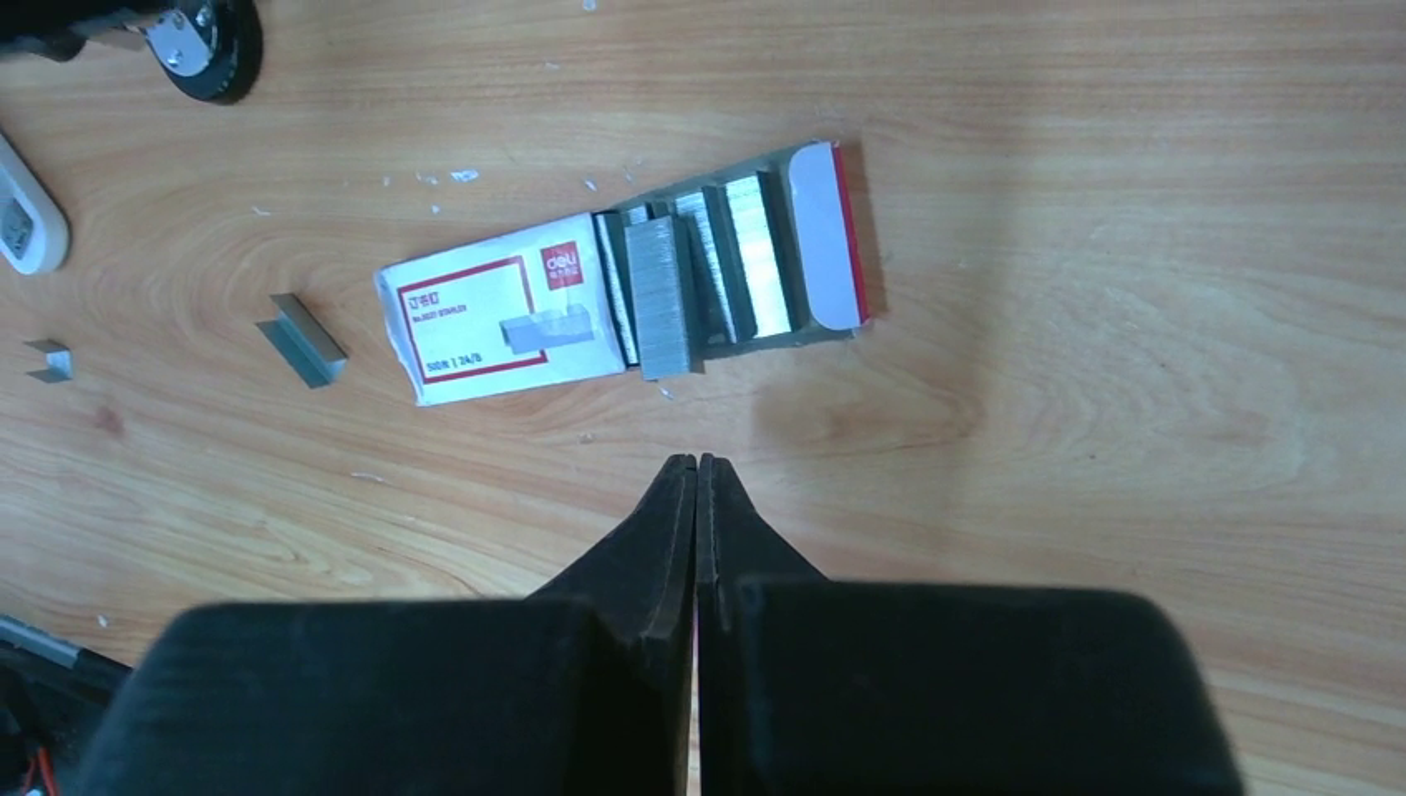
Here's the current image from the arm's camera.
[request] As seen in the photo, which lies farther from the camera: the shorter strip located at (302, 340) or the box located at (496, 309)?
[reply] The more distant is the shorter strip.
